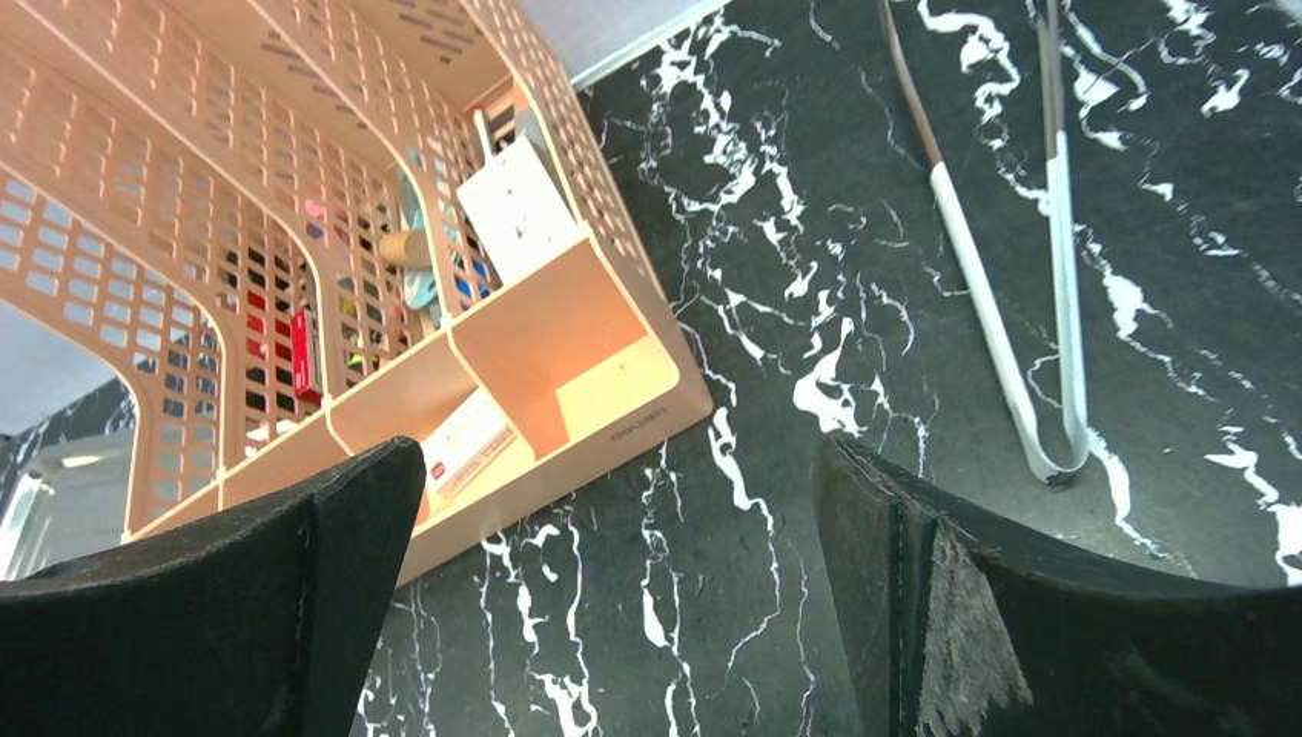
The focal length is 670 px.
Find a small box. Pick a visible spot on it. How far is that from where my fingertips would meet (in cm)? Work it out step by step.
Where the fingertips would meet: at (614, 452), depth ~ 14.9 cm
Small box: at (472, 436), depth ~ 34.2 cm
Ahead = object depth - fingertip depth = 34.2 - 14.9 = 19.3 cm
Right of the fingertips ~ -8.4 cm
Down from the fingertips ~ 1.4 cm
Total distance = sqrt(ahead**2 + right**2 + down**2) = sqrt(19.3**2 + (-8.4)**2 + 1.4**2) = 21.1 cm
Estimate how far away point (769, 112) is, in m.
0.387
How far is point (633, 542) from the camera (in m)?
0.326
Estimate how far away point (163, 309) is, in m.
0.464
